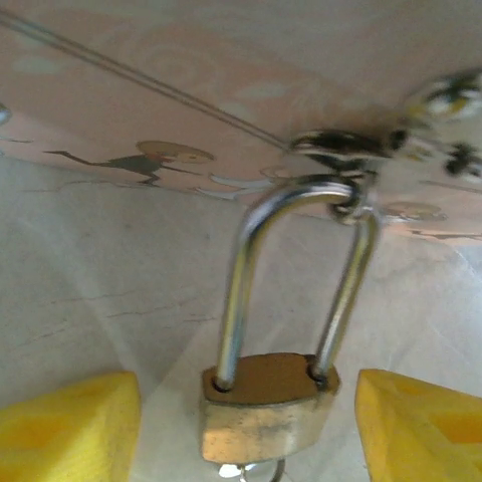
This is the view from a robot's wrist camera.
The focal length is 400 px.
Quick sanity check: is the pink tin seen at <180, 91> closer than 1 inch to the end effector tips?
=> no
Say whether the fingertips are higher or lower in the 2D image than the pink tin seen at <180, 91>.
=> lower
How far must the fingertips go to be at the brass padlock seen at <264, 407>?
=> 0.6 inches
